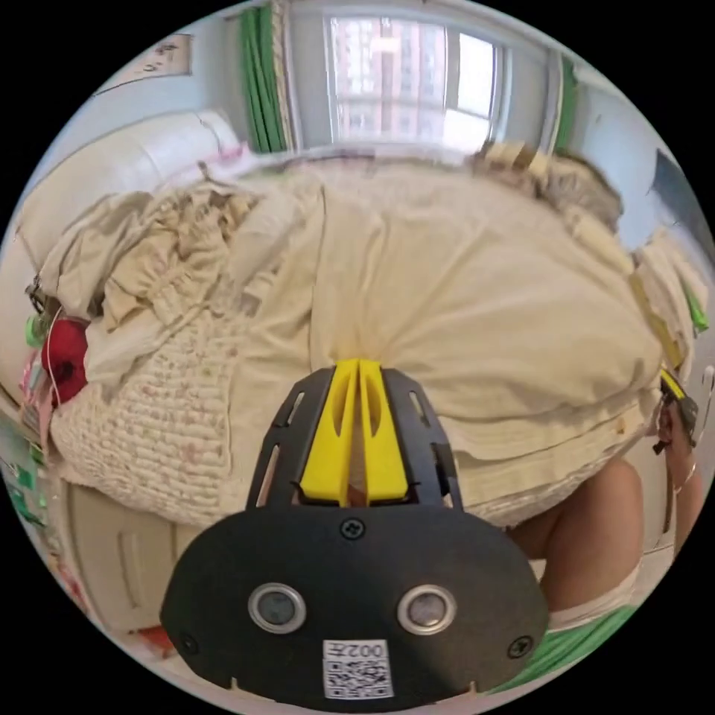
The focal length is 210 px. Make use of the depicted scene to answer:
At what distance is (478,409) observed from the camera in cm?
13.9

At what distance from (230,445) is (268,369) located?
6.3 centimetres

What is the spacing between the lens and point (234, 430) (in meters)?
0.133

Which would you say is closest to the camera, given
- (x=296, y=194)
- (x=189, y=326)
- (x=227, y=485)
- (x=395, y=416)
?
(x=395, y=416)

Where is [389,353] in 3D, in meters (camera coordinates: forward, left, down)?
(0.166, -0.023, -0.010)

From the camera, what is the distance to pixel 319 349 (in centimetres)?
16.1

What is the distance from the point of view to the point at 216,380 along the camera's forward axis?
144 mm

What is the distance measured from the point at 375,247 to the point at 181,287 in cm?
23.5

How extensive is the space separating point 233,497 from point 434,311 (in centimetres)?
23.4

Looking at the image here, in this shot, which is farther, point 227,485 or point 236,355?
point 236,355

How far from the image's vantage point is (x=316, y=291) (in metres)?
0.183

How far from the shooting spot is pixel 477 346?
167 mm

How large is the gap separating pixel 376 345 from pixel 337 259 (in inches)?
4.15

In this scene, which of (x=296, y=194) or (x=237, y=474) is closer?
(x=237, y=474)

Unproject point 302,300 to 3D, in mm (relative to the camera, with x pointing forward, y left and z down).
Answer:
(177, 51, -58)

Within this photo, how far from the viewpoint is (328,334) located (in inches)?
6.64

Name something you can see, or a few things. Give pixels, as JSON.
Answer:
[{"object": "cream-white long skirt", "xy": [462, 290]}]

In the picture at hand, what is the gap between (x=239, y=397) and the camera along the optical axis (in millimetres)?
141
